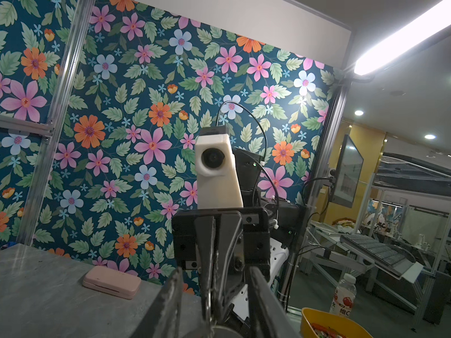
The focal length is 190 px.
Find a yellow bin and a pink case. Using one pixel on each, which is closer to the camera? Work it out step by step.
Yellow bin: pixel (340, 324), depth ≈ 69.9 cm
Pink case: pixel (104, 279), depth ≈ 59.4 cm
Depths: 59.4 < 69.9
Answer: pink case
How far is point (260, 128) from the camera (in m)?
0.739
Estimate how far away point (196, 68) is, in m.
0.730
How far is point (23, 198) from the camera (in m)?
0.688
